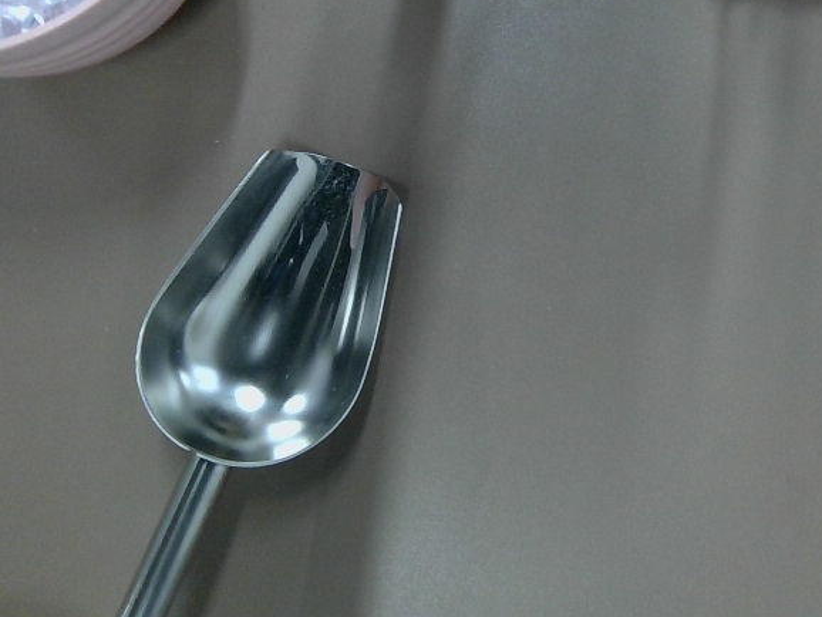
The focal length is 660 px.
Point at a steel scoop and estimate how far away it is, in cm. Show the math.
Location: (270, 322)
Edge pixels: (144, 320), (315, 446)
Size in pixels = sqrt((315 - 144)^2 + (446 - 320)^2) = 212 px
Physical size ≈ 9.1 cm
Depth = focal length * physical size / size in pixels = 660 * 9.1 / 212 = 28.3 cm
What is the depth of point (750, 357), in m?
0.320
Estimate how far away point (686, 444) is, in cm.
31.7
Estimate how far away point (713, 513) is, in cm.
31.5
